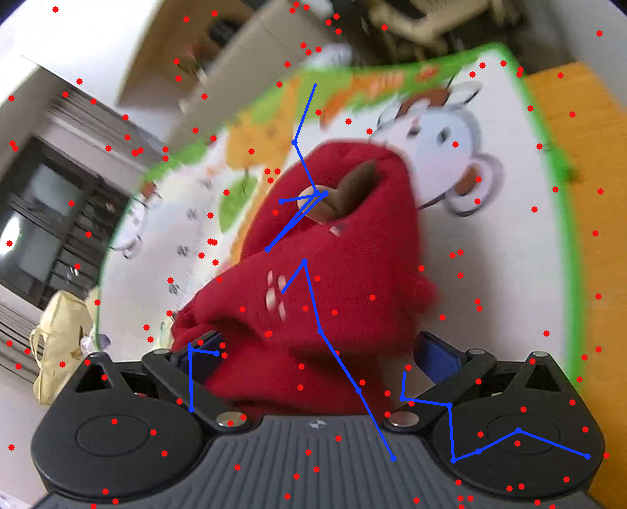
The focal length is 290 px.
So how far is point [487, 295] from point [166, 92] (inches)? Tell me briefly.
101.4 inches

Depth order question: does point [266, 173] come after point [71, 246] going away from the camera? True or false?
false

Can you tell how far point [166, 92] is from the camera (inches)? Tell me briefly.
Roughly 73.1 inches.

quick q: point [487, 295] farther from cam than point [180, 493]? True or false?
true

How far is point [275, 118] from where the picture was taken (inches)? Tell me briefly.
27.2 inches from the camera.

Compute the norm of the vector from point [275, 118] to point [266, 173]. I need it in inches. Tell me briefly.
I get 7.0 inches.

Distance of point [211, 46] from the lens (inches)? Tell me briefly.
The depth is 56.6 inches.

